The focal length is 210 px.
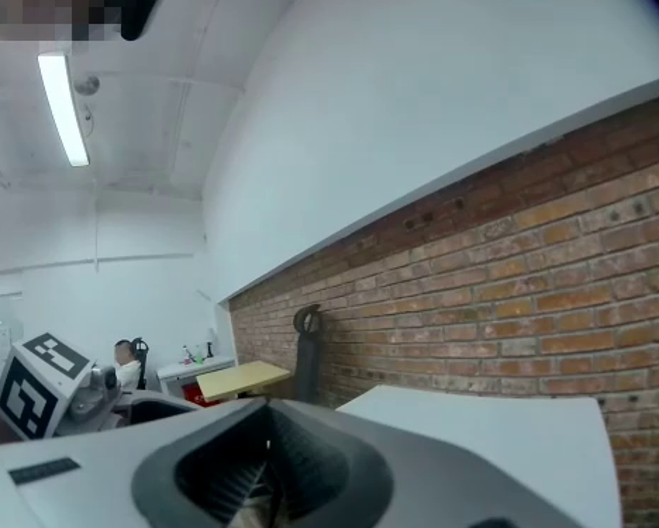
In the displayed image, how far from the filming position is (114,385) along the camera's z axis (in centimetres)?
11.1

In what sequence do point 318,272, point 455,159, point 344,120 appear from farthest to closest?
point 318,272, point 344,120, point 455,159

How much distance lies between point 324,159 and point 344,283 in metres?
0.573

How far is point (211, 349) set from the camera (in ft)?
6.656

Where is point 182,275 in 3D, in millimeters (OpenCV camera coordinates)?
(-1704, 88, 2113)

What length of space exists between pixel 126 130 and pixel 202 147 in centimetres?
84.4

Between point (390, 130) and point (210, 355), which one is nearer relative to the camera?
point (390, 130)

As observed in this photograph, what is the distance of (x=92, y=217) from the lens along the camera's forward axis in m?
1.558

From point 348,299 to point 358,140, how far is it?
26.75 inches

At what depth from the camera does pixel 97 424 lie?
3.04 inches

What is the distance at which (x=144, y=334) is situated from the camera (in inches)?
63.02

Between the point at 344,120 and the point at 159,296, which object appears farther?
the point at 159,296

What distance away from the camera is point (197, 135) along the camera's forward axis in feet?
6.106

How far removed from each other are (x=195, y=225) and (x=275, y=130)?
1.883 metres

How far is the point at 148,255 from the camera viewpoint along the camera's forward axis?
1911mm

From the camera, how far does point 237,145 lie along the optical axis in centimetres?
167.4

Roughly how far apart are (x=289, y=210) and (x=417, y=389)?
102.0cm

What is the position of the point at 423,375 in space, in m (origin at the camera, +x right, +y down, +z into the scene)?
(0.369, 0.401, 0.731)

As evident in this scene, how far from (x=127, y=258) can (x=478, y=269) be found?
2.902 metres

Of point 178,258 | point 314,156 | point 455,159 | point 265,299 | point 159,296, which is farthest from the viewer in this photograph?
point 178,258

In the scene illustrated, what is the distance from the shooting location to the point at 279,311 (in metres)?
1.451

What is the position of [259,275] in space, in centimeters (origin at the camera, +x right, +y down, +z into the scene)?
(-46.6, 7.0, 138.1)
